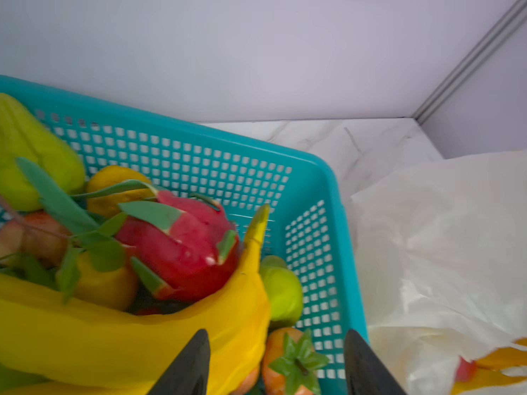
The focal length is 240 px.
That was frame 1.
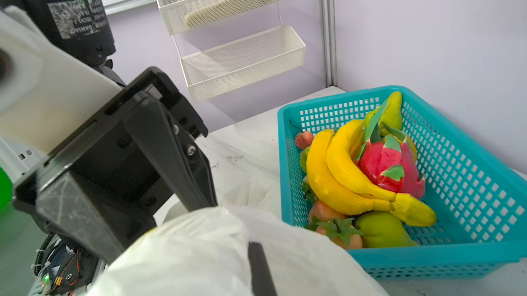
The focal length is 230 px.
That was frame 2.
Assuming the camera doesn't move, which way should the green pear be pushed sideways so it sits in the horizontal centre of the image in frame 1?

right

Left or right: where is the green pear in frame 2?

right

